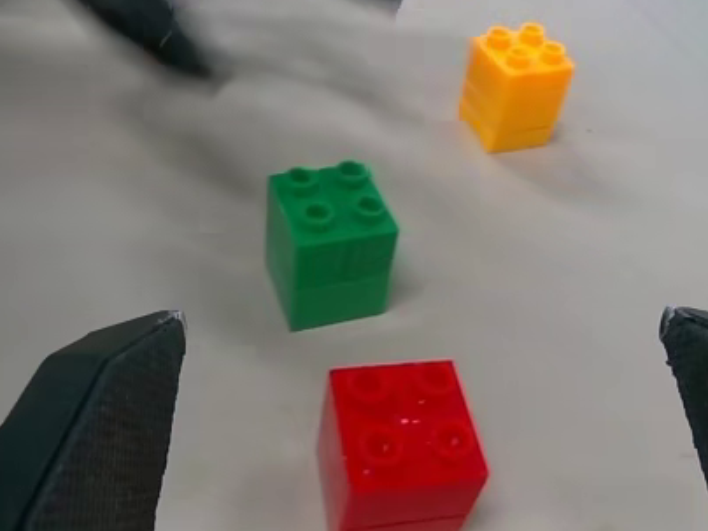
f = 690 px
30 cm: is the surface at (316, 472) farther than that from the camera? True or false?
False
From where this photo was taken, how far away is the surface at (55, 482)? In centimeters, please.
About 6.1 cm
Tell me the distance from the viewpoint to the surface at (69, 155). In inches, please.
About 9.8 in
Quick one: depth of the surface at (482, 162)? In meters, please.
About 0.281 m
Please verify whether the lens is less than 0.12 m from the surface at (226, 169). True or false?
False
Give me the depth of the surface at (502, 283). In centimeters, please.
About 23.4 cm
